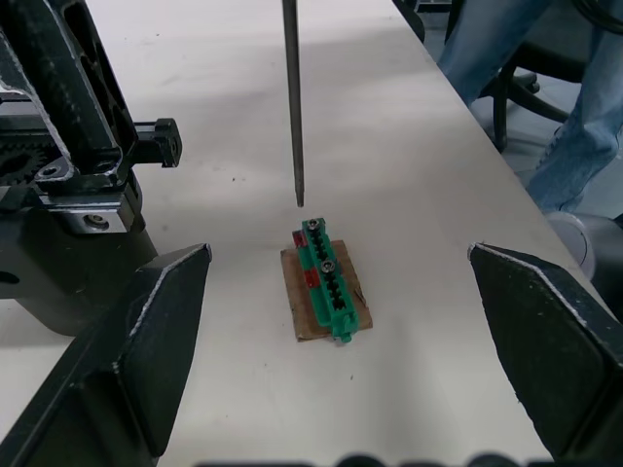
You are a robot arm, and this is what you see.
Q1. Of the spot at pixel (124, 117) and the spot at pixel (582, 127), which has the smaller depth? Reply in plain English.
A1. Of the two, the spot at pixel (124, 117) and the spot at pixel (582, 127), the one nearest the camera is the spot at pixel (124, 117).

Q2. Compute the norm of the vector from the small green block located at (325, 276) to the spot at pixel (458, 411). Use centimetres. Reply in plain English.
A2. Taking depth into account, the small green block located at (325, 276) and the spot at pixel (458, 411) are 6.2 cm apart.

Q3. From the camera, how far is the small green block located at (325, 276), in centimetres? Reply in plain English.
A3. The small green block located at (325, 276) appears at a camera distance of 13.9 cm.

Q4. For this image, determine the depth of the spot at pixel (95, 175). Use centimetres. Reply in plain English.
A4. The camera sees the spot at pixel (95, 175) at a depth of 9.4 cm.

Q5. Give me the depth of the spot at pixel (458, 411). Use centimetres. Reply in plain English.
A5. The depth of the spot at pixel (458, 411) is 12.4 cm.

